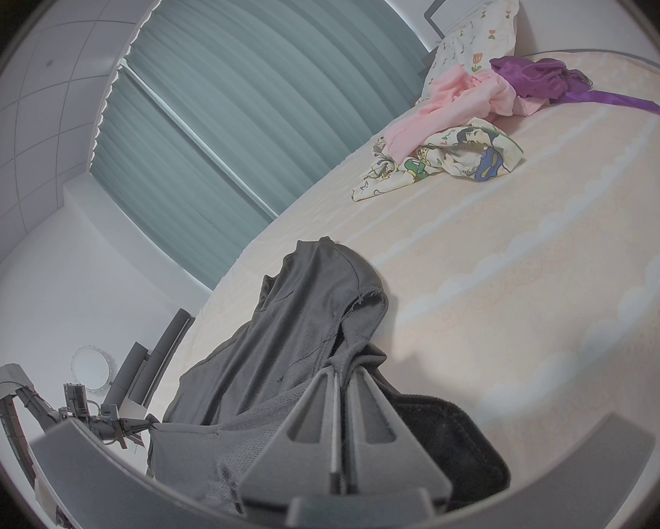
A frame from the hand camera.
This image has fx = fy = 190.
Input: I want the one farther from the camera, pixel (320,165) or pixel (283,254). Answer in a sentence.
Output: Pixel (320,165) is more distant.
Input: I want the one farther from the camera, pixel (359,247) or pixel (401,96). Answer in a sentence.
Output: Pixel (401,96) is more distant.
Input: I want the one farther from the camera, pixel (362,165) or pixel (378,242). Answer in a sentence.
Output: Pixel (362,165) is more distant.
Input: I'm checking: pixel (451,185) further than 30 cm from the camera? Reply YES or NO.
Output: NO
